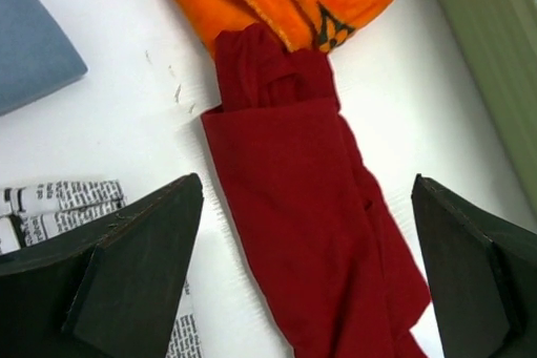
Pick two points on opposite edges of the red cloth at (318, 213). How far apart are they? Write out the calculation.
Actual size ≈ 13.2 cm
Endpoints: (244, 246), (378, 188)
Apparent size = sqrt((378 - 244)^2 + (246 - 188)^2) = 146 px
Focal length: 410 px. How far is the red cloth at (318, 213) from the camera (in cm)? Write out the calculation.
Distance from the camera = focal length * actual size / apparent size = 410 * 13.2 / 146 = 37.1 cm
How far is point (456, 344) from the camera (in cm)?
10.3
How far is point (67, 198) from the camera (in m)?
0.29
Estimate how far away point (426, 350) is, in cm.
39.1
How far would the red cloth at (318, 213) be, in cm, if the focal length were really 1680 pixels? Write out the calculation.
Distance from the camera = focal length * actual size / apparent size = 1680 * 13.2 / 146 = 151.9 cm
